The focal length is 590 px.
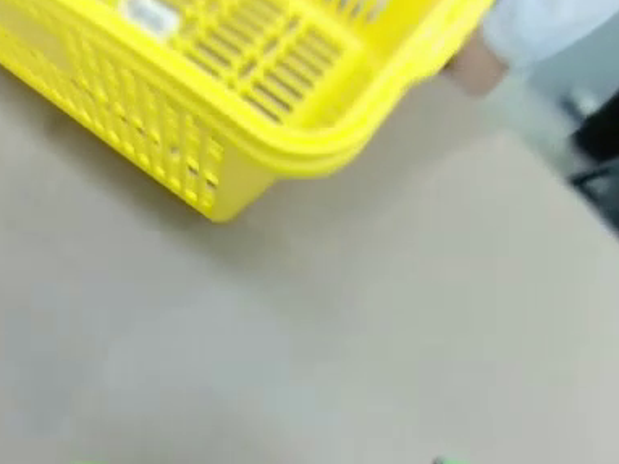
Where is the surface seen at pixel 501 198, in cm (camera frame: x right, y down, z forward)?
(13.9, -2.7, 41.4)

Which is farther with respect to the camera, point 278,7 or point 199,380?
point 278,7

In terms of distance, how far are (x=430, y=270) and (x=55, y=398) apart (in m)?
0.255

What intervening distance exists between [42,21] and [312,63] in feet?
0.703

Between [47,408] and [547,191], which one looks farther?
[547,191]

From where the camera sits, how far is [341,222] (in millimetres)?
388

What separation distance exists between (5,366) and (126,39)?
227mm

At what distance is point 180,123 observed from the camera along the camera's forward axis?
25.6 centimetres

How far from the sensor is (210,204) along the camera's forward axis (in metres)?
0.341

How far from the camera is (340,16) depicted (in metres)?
0.433

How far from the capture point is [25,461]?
0.312 m

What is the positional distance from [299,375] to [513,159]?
22.5cm

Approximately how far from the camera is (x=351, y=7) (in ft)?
1.389

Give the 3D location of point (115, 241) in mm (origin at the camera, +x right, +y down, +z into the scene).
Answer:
(-123, 5, 362)

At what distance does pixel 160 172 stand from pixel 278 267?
0.312ft

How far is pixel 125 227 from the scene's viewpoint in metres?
0.365

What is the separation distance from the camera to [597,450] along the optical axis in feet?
1.219

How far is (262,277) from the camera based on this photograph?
37.0 cm

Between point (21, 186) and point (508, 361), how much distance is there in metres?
0.348

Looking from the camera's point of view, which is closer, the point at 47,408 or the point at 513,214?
the point at 47,408

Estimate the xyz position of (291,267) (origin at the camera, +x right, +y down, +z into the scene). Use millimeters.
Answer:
(-11, 22, 374)
